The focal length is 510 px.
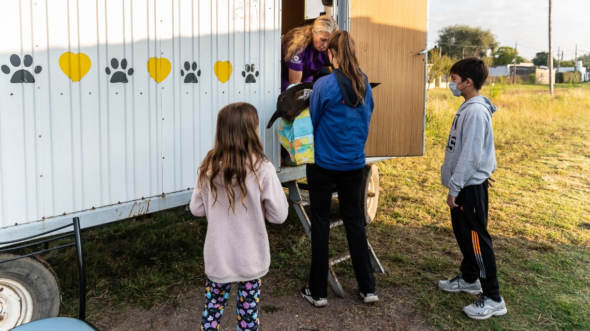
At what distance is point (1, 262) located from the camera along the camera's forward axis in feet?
8.41

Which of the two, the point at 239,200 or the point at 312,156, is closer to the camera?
the point at 239,200

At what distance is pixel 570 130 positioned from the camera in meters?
13.5

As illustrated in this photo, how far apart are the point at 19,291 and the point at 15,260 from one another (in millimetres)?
171

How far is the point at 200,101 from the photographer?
3477 millimetres

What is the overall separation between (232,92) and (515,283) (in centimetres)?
276

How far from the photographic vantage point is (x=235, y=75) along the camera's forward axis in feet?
12.2

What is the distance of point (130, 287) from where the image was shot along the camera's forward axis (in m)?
3.84

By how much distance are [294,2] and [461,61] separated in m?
3.25

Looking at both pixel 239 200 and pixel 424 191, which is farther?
pixel 424 191

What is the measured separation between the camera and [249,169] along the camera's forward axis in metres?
2.52

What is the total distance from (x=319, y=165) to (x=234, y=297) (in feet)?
4.14

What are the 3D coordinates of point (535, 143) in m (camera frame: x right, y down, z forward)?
(5.44, -0.51, 11.46)

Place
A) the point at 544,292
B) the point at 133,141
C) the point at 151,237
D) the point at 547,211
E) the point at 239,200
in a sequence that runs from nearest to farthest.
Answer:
1. the point at 239,200
2. the point at 133,141
3. the point at 544,292
4. the point at 151,237
5. the point at 547,211

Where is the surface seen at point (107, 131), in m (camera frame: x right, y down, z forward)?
(-1.09, -0.20, 2.95)

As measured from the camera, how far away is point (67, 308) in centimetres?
352

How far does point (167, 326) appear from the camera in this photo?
3447 millimetres

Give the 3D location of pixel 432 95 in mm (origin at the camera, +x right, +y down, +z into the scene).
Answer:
(4910, -2496, 18078)

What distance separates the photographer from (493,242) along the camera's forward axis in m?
5.23

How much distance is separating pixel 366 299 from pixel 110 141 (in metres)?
2.10

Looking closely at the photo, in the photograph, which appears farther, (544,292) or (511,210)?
(511,210)

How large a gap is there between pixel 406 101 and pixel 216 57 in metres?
2.25

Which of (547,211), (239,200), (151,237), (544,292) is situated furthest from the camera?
(547,211)
